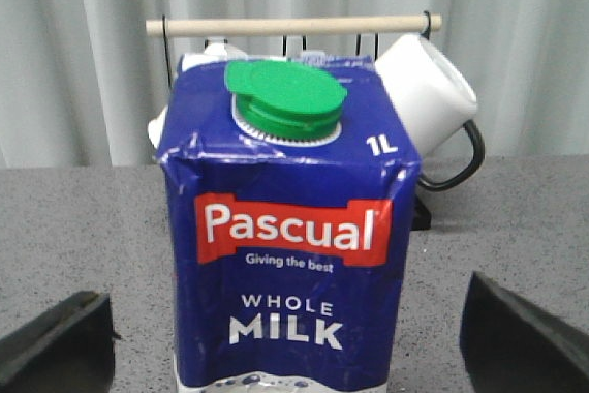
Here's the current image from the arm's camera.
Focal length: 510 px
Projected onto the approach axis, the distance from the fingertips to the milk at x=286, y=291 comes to 36 mm.
